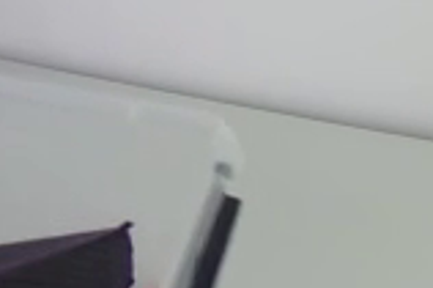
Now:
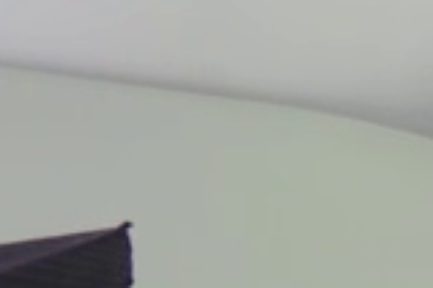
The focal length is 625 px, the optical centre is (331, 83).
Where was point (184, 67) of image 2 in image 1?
out of view
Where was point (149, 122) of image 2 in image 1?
out of view
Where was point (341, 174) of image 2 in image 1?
out of view
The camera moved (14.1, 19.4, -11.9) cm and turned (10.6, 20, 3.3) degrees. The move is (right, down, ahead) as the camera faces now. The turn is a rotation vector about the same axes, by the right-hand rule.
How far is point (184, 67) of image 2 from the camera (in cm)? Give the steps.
Same point in image 1: out of view, so can't triangulate
Depth by eye ≈ 77.0 cm
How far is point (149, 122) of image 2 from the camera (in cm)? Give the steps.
Same point in image 1: out of view, so can't triangulate
Depth by eye ≈ 66.5 cm
